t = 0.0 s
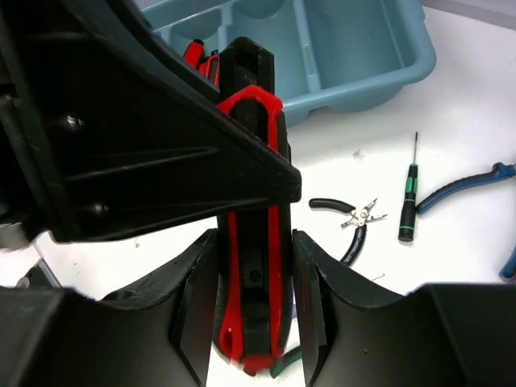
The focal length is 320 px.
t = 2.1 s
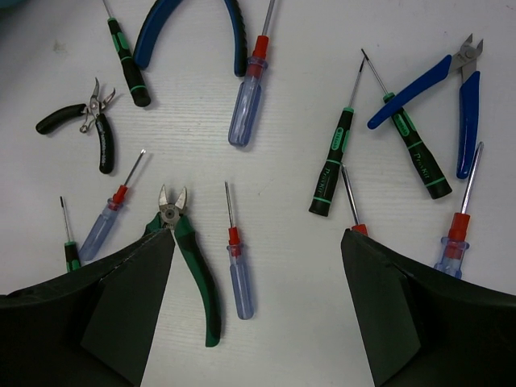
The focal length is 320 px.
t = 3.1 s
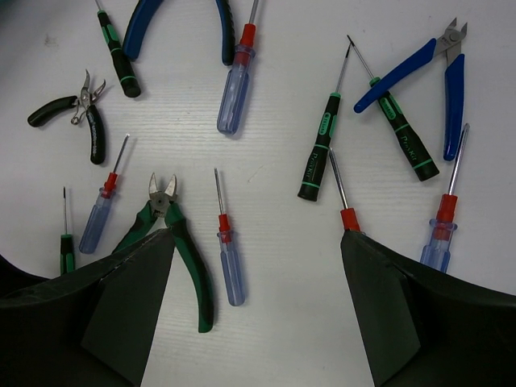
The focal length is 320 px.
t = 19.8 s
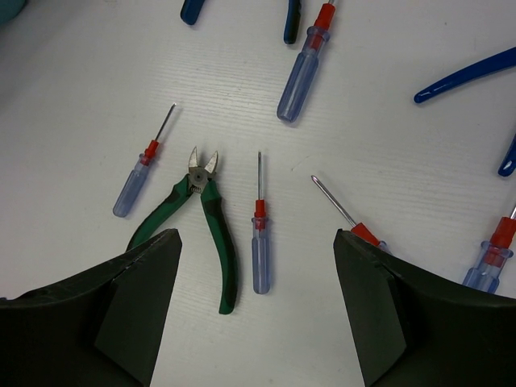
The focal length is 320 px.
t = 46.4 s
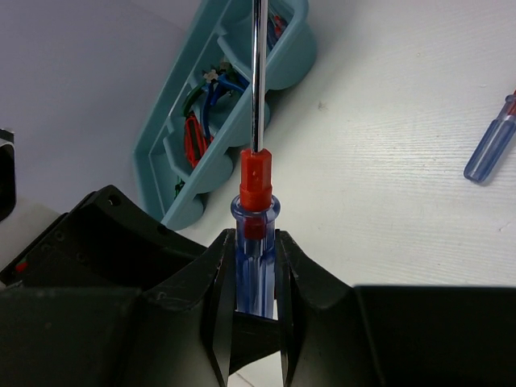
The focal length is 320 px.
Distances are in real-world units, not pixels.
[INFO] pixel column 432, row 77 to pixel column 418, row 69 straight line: 0.022 metres
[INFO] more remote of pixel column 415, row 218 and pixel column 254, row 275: pixel column 415, row 218
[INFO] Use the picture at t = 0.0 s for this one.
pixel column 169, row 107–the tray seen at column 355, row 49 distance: 0.448 metres
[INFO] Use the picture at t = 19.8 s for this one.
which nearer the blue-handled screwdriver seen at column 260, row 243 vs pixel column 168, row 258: pixel column 168, row 258
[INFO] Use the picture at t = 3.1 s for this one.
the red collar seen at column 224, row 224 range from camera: 0.289 metres
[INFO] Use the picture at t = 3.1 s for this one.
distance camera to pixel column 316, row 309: 0.281 metres
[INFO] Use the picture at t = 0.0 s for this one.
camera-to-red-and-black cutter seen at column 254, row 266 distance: 0.136 metres
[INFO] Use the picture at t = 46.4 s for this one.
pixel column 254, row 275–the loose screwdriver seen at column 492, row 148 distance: 0.269 metres
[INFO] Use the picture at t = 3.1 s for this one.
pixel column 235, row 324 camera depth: 0.294 metres
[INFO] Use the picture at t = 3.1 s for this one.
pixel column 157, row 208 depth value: 0.298 metres
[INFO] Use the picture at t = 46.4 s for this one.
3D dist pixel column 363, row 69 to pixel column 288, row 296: 0.414 metres
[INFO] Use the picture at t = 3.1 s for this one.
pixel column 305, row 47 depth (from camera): 0.291 metres
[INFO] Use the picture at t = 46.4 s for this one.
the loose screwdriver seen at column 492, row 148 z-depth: 0.285 metres
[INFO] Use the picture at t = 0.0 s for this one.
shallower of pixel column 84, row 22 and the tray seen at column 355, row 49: pixel column 84, row 22
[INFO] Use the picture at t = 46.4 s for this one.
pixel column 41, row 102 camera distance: 0.664 metres
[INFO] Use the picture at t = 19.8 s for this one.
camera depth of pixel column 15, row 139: 0.365 metres
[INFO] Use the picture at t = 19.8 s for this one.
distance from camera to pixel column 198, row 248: 0.306 metres
